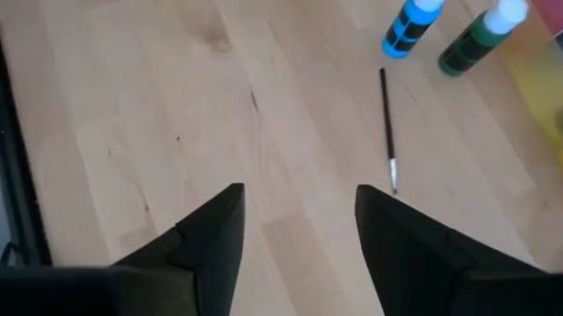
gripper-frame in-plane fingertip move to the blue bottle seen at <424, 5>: 13cm to the right and 6cm up.
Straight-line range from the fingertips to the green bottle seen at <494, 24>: 30cm.
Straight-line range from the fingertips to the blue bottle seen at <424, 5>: 28cm.
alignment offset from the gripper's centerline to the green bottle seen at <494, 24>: 19cm to the right and 5cm up.
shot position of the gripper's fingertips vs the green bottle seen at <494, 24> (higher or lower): Lower.
